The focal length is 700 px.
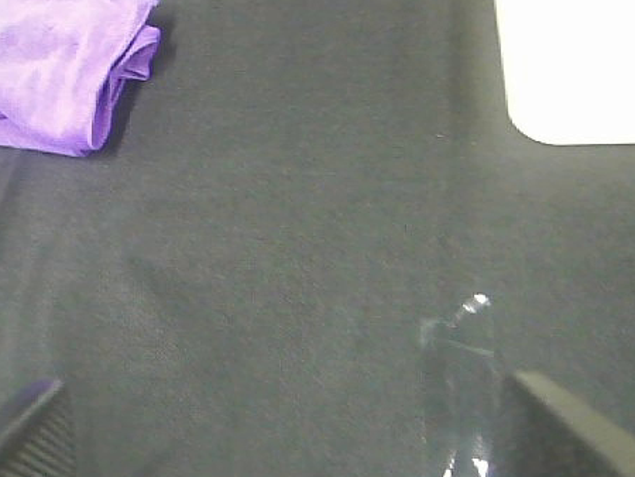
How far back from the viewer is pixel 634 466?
89 millimetres

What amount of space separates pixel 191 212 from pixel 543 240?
0.805ft

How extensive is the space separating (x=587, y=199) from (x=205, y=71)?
306 millimetres

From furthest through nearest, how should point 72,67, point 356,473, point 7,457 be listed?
point 72,67 > point 356,473 > point 7,457

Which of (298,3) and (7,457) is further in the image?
(298,3)

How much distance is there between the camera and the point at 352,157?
52.4 cm

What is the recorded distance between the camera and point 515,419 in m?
0.112

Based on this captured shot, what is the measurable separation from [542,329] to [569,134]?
150mm

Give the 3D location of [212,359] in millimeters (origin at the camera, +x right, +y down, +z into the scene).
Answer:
(-69, 79, 457)

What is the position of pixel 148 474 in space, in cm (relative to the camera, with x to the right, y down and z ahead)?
(-10.3, 14.4, 42.5)

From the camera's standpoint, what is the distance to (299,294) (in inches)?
18.70

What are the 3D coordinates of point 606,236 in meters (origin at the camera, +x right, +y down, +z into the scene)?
(0.190, -0.001, 0.480)

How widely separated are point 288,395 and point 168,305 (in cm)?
10.5

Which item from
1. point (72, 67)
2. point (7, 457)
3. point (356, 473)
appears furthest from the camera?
point (72, 67)

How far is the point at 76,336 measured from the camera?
0.470m

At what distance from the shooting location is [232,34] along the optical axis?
588 millimetres

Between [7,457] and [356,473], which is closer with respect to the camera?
[7,457]

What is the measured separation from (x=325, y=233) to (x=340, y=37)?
181 millimetres

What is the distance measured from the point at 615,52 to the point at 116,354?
1.392ft

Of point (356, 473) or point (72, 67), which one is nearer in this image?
point (356, 473)

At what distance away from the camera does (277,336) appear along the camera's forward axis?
46.1cm

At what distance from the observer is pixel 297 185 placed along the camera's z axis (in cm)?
51.6

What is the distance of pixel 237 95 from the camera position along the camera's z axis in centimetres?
55.9
